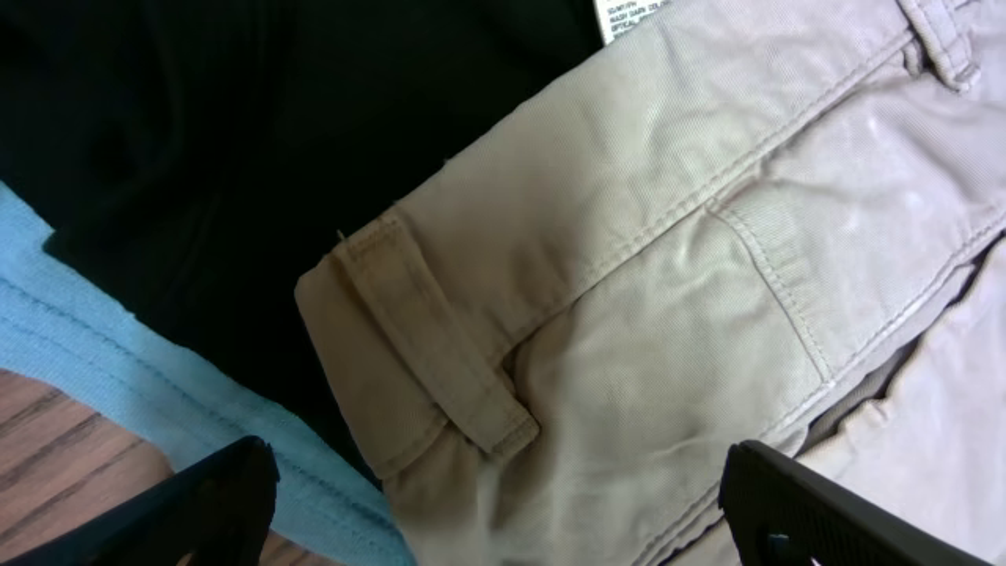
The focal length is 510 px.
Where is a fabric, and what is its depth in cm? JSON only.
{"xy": [651, 274], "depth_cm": 10.6}
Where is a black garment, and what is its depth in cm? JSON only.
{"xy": [225, 124], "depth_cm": 9.4}
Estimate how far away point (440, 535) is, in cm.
10.4
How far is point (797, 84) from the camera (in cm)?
11.0
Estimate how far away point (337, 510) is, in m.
0.127
